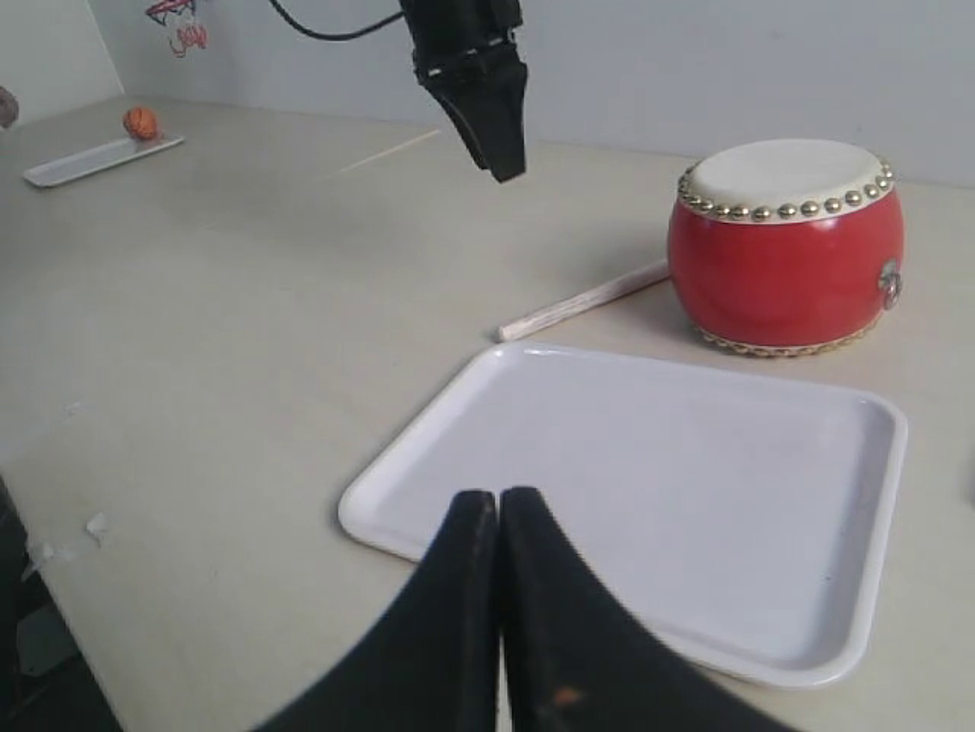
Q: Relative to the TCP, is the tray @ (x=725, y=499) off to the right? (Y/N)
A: Y
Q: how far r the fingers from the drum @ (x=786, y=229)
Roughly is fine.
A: 14 inches
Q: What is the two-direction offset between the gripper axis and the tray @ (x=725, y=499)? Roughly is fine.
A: right: 5 inches; down: 5 inches
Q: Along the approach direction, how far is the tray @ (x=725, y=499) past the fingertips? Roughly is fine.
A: 9 inches
